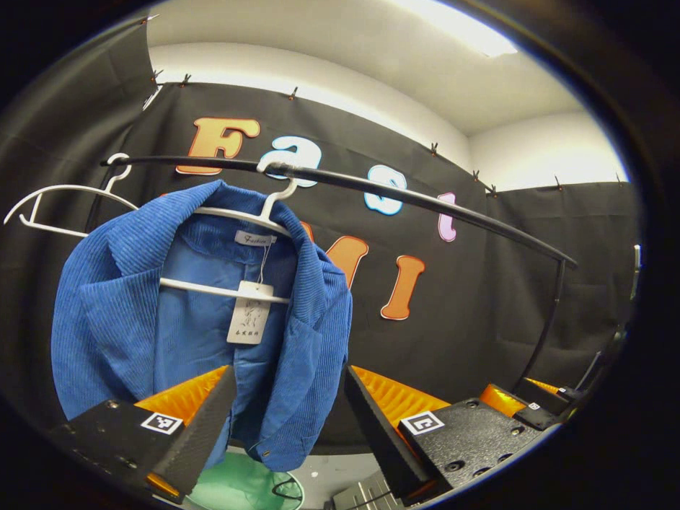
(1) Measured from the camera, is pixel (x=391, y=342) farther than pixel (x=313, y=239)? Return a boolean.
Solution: True
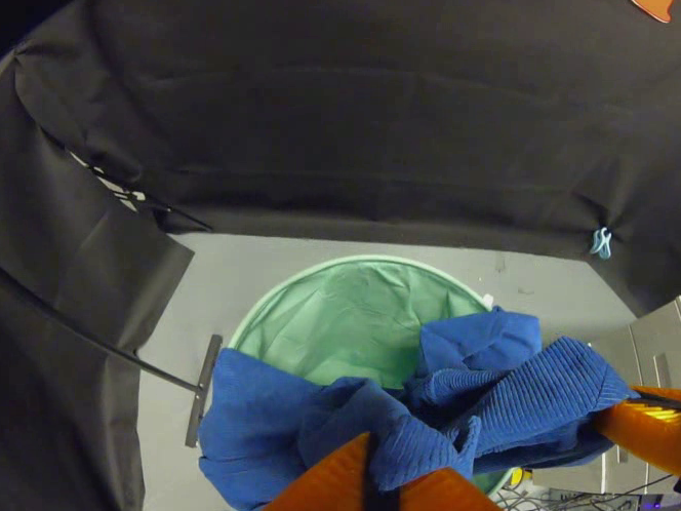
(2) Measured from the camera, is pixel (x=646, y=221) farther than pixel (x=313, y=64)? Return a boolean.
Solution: True
